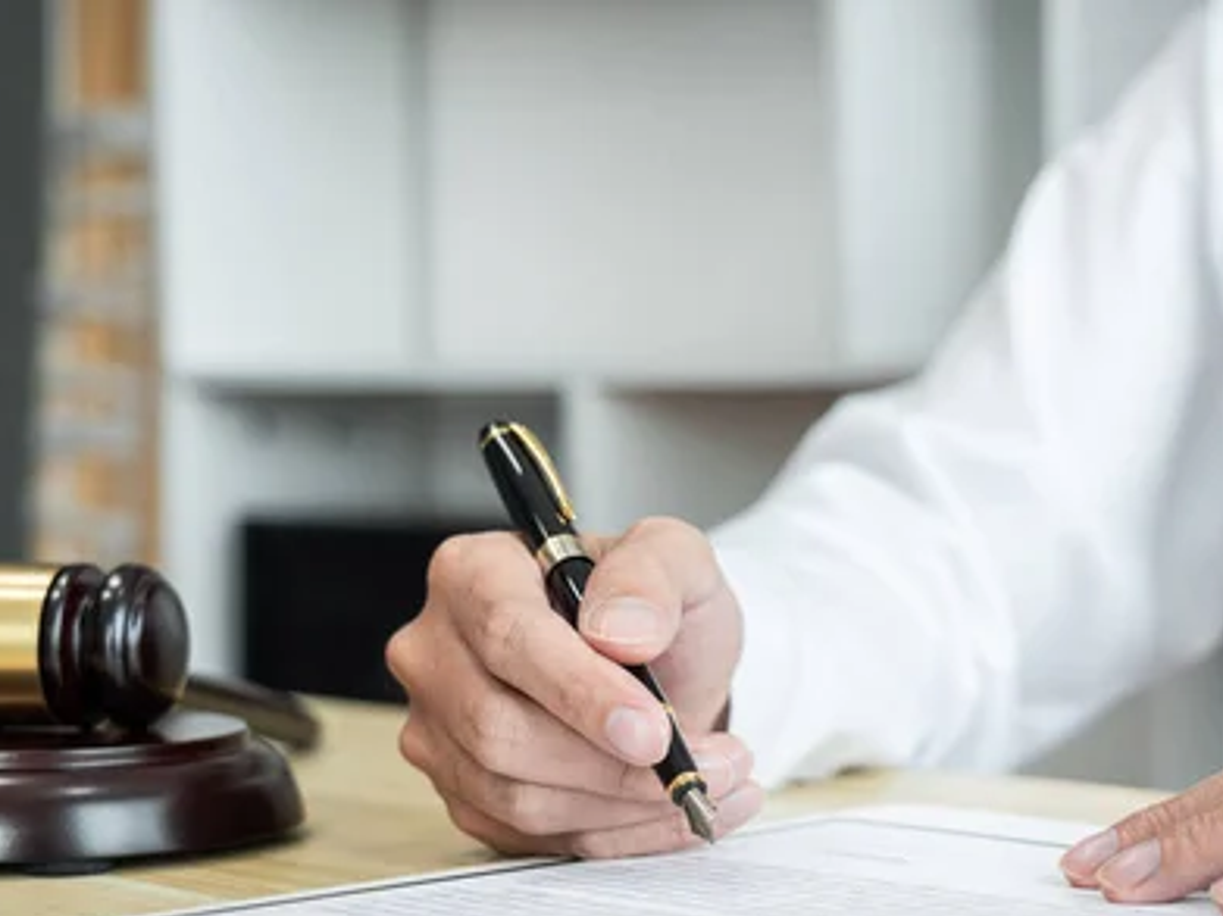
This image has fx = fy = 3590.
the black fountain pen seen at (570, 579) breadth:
0.015 metres.
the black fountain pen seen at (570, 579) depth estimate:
0.980 metres.
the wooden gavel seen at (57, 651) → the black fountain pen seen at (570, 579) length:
0.140 metres.
